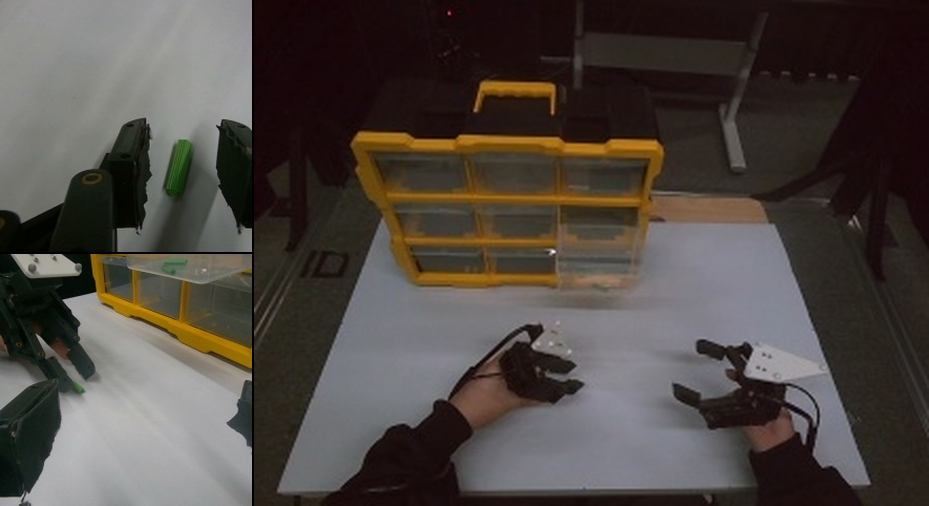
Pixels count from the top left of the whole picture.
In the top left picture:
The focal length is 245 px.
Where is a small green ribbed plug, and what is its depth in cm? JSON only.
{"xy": [179, 166], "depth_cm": 11.0}
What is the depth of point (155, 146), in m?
0.118
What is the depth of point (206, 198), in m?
0.110
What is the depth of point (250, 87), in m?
0.135
